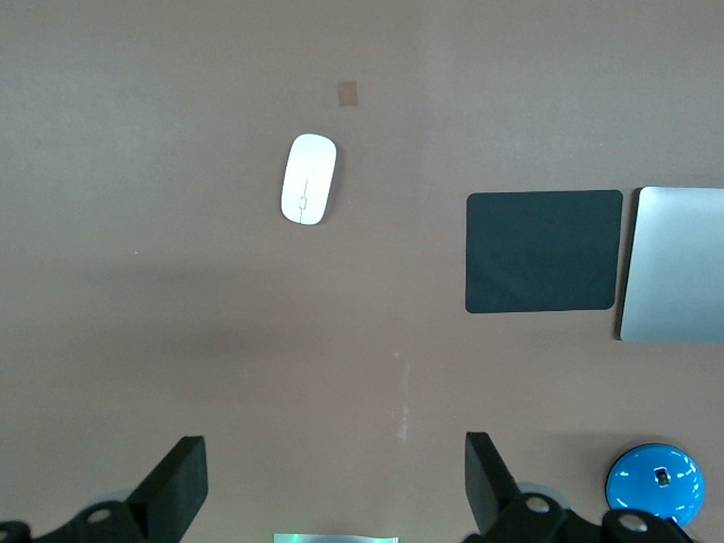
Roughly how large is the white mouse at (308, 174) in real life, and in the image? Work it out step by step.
Physical size: about 11.4 cm
Edge pixels: (299, 223), (317, 134)
Size in pixels = sqrt((317 - 299)^2 + (223 - 134)^2) = 91 px
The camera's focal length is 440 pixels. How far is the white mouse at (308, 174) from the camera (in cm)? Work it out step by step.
Distance = focal length * physical size / size in pixels = 440 * 11.4 / 91 = 55.1 cm
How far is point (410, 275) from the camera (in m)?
0.59
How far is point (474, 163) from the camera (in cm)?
56.7
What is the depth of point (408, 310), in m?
0.60
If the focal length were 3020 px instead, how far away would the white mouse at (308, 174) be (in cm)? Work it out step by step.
Distance = focal length * physical size / size in pixels = 3020 * 11.4 / 91 = 378.3 cm
